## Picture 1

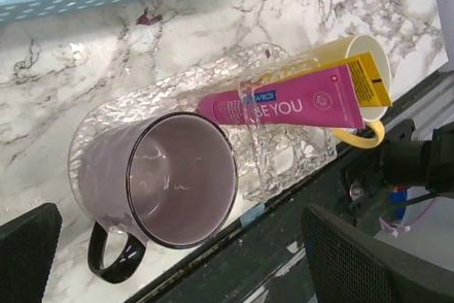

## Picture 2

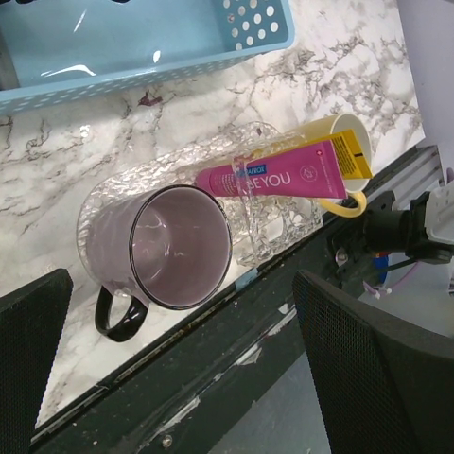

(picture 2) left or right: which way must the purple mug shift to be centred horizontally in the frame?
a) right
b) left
a) right

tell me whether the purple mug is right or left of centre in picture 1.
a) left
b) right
a) left

